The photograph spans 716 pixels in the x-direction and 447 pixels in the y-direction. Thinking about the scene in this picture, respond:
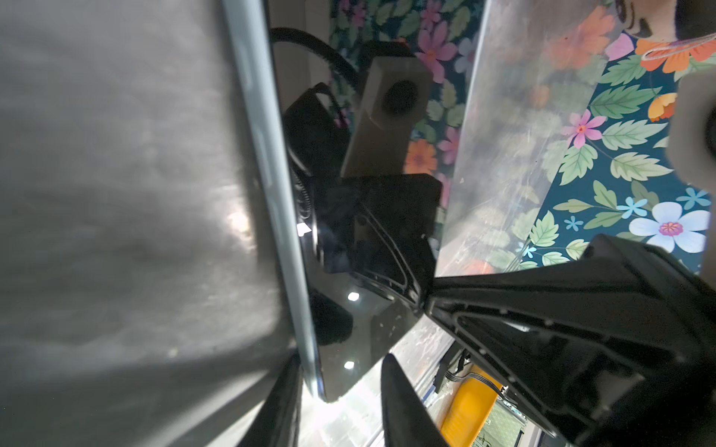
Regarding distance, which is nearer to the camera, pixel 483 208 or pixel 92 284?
pixel 92 284

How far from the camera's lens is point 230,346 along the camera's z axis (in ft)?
0.227

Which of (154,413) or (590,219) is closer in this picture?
(154,413)

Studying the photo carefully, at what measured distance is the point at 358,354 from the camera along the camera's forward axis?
110 millimetres

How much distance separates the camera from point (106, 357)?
4.8cm

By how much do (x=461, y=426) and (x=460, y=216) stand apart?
2.125 feet

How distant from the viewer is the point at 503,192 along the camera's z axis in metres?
0.228

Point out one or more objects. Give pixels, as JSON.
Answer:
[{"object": "phone", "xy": [360, 332]}]

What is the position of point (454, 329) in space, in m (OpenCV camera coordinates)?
(0.054, 0.048, 0.123)

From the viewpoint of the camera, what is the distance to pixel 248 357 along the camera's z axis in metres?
0.076

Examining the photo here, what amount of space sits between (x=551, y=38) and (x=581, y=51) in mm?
122

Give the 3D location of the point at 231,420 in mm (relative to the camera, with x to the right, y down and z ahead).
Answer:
(-37, 59, 81)

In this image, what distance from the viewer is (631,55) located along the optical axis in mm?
409

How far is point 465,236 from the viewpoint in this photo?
0.193 meters

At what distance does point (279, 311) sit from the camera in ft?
0.256

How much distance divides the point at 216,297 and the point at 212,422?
0.143 feet

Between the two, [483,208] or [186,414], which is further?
[483,208]

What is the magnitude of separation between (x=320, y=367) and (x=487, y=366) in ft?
0.290
